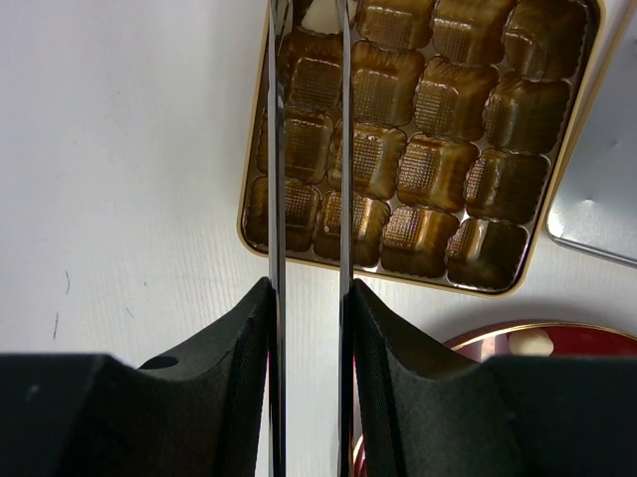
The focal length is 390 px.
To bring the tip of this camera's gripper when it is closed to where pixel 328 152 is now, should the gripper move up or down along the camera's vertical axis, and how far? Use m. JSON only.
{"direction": "up", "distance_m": 0.079}

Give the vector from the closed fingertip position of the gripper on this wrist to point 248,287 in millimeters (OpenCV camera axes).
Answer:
(-52, 19, 157)

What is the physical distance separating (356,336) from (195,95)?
228 mm

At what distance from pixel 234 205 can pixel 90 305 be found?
5.78 inches

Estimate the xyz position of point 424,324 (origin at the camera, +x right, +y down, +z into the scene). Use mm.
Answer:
(83, 66, 309)

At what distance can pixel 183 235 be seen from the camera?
29.8cm

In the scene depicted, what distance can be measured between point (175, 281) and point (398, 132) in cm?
20.1

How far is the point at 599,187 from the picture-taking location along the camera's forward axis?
0.281 meters

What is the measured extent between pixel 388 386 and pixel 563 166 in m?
0.268

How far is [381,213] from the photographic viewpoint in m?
0.259

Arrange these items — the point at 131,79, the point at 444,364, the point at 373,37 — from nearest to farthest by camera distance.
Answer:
the point at 444,364
the point at 373,37
the point at 131,79

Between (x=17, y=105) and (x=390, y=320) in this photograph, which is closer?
(x=390, y=320)

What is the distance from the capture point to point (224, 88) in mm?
274

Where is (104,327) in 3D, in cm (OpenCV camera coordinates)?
(-17.6, 7.1, 31.7)

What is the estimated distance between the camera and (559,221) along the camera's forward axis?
0.942 ft

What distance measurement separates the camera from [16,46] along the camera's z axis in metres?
0.271

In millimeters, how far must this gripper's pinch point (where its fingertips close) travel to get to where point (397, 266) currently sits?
113

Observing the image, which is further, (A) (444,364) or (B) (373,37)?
(B) (373,37)

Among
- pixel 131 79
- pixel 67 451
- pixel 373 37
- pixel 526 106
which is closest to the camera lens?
pixel 67 451

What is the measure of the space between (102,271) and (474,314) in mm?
295

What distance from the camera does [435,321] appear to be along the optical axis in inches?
12.12

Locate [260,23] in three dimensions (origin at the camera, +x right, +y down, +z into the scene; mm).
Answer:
(-40, -148, 264)

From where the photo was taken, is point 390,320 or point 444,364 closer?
point 444,364

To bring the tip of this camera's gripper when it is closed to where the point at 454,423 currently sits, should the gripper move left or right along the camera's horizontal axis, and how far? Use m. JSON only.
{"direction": "right", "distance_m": 0.019}

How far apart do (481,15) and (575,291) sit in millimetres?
214

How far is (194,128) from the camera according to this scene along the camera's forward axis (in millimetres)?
280

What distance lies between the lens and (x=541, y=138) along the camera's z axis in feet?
0.774
